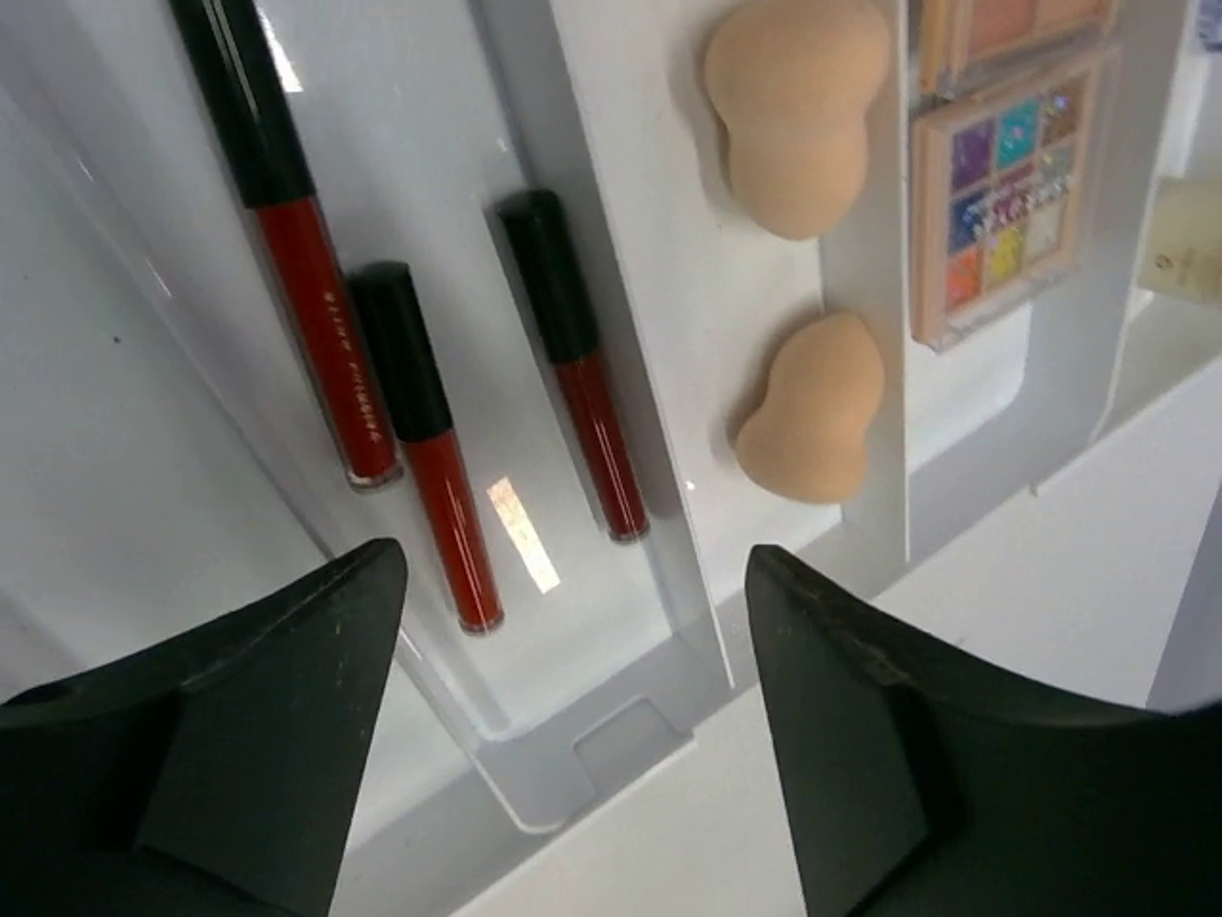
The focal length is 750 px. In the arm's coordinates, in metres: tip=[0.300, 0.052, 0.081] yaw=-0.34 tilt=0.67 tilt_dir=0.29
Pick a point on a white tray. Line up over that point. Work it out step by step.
White tray: pixel (592, 765)
Going straight down, the gripper lands at: (467, 447)
Error right in the image ~ 0.024 m
Error up in the image ~ -0.113 m
Image right, in the arm's axes = (cos(yaw), sin(yaw)) = (cos(-0.34), sin(-0.34)) = (0.943, -0.333)
Image up, in the arm's axes = (-sin(yaw), cos(yaw)) = (0.333, 0.943)
Move = error right * image right + error up * image up = 0.024 * (0.943, -0.333) + (-0.113) * (0.333, 0.943) = (-0.015, -0.115) m
Goal = tip + move = (0.300, 0.052) + (-0.015, -0.115) = (0.285, -0.063) m
Distance to move = sqrt((-0.015)**2 + (-0.115)**2) = 0.116 m
Lined up before the move (within 0.02 m)? 0.116 >= 0.02, so no
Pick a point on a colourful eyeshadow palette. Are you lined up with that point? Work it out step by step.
Colourful eyeshadow palette: pixel (1003, 191)
Going straight down, the gripper lands at: (467, 447)
Error right in the image ~ 0.165 m
Error up in the image ~ 0.053 m
Image right, in the arm's axes = (cos(yaw), sin(yaw)) = (cos(-0.34), sin(-0.34)) = (0.943, -0.333)
Image up, in the arm's axes = (-sin(yaw), cos(yaw)) = (0.333, 0.943)
Move = error right * image right + error up * image up = 0.165 * (0.943, -0.333) + 0.053 * (0.333, 0.943) = (0.173, -0.005) m
Goal = tip + move = (0.300, 0.052) + (0.173, -0.005) = (0.473, 0.047) m
Distance to move = sqrt(0.173**2 + (-0.005)**2) = 0.173 m
Lined up (within 0.02 m)? 0.173 >= 0.02, so no
